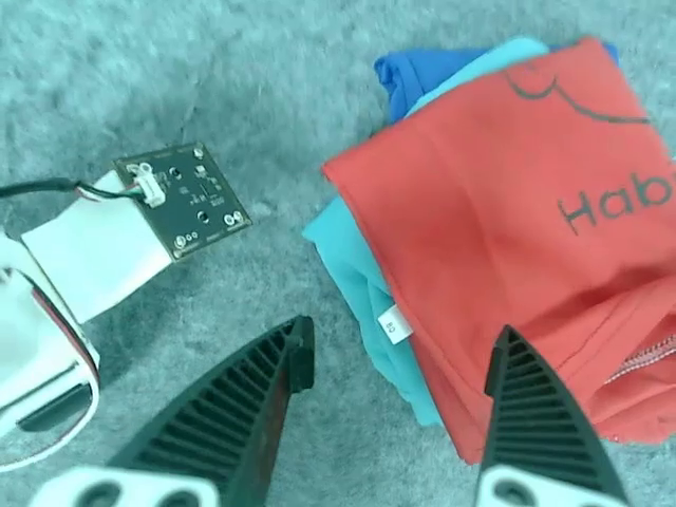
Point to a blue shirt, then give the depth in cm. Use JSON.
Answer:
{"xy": [417, 74], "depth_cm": 22.4}

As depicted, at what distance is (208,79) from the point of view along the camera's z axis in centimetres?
24.5

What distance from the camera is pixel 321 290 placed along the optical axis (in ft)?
0.843

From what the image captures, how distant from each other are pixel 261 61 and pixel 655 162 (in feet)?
0.647

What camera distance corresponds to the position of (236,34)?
9.70 inches

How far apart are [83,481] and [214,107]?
0.684 feet

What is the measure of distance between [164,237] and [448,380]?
5.20 inches

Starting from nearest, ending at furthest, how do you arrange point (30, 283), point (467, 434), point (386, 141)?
1. point (30, 283)
2. point (386, 141)
3. point (467, 434)

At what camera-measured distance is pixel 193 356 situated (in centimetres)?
24.7

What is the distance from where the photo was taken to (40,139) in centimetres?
23.3

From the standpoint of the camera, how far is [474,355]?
0.209m

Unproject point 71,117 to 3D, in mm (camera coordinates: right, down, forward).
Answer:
(-136, -67, 235)

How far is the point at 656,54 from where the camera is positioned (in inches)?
11.22

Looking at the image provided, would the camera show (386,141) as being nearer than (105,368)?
Yes

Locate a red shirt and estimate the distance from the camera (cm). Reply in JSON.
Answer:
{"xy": [507, 180], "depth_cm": 20.7}

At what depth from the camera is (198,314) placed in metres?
0.247

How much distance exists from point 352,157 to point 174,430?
13.6 centimetres

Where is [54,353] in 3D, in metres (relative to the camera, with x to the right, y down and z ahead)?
(-0.097, 0.033, 0.157)

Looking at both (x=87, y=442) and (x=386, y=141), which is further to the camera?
(x=87, y=442)

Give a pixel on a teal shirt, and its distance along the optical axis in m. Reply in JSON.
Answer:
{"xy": [354, 248], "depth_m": 0.236}
